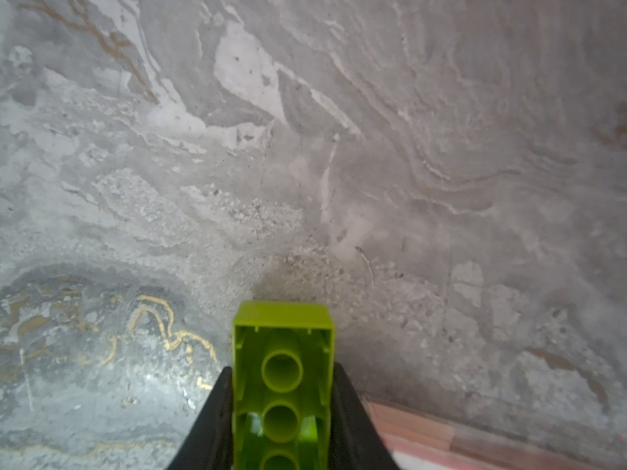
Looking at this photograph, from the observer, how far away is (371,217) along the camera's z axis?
104mm

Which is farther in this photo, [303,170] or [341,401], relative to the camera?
[303,170]

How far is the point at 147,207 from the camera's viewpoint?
0.311 feet

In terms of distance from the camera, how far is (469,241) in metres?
0.108

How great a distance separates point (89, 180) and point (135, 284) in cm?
4.2

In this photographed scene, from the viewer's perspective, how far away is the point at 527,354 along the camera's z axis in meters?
0.115

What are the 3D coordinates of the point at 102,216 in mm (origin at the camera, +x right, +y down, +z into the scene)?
(-84, -7, 93)

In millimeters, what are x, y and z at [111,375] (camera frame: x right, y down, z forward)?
(-84, 55, 100)

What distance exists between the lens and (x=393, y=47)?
0.098m

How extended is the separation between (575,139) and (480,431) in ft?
0.355

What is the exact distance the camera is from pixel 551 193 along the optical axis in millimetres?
109

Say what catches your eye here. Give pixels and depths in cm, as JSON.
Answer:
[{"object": "lime green plastic brick", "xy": [283, 326], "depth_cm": 8.0}, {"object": "grey marbled tabletop", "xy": [121, 162], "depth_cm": 9.2}]

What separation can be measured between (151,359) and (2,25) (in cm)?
13.5

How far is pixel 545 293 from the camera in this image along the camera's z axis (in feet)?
0.371

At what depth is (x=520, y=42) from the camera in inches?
4.04

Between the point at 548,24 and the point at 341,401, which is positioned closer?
the point at 341,401
